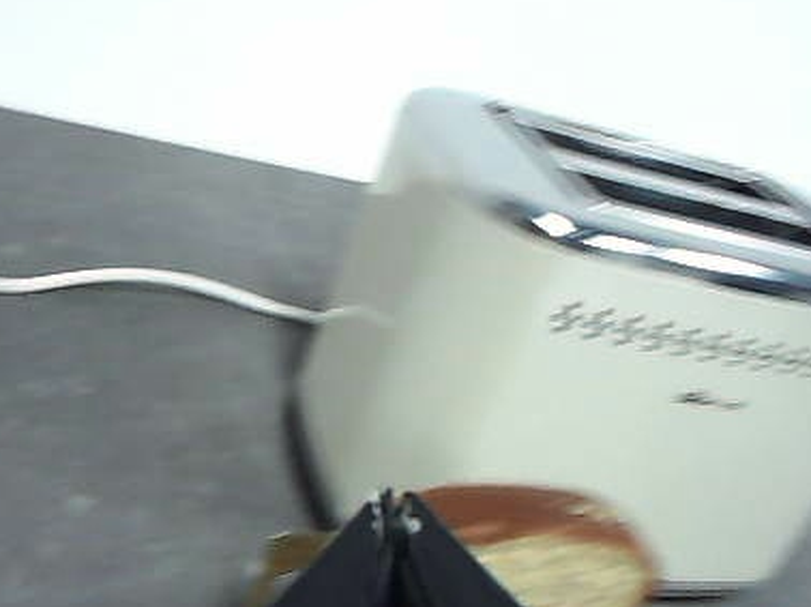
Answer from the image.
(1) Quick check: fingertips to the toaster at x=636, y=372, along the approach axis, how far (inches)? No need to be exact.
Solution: 9in
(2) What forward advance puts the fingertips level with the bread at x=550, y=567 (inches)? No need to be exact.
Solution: 4in
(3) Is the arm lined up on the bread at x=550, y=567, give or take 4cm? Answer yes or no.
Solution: No
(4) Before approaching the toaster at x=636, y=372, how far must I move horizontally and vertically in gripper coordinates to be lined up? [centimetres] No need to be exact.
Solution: 9cm to the right, then 7cm down
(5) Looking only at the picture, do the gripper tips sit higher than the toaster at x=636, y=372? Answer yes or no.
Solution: No
